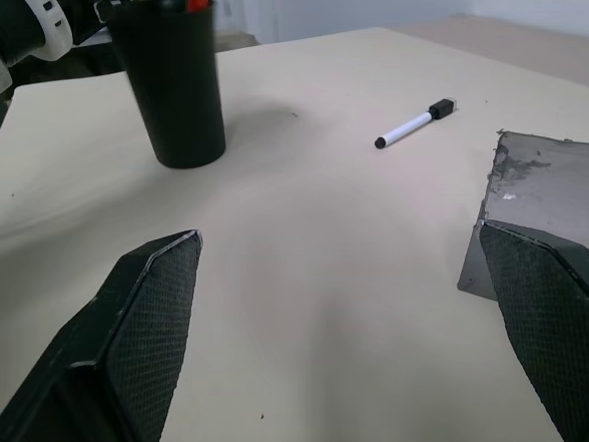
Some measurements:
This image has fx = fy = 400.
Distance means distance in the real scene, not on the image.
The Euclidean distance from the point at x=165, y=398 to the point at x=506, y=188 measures 24.7 centimeters.
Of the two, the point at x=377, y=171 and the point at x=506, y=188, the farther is the point at x=377, y=171.
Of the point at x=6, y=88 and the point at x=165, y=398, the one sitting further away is the point at x=6, y=88.
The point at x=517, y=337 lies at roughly 8.3 centimeters from the camera.
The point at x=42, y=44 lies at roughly 22.4 centimeters from the camera.
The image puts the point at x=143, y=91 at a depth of 28.1 centimeters.
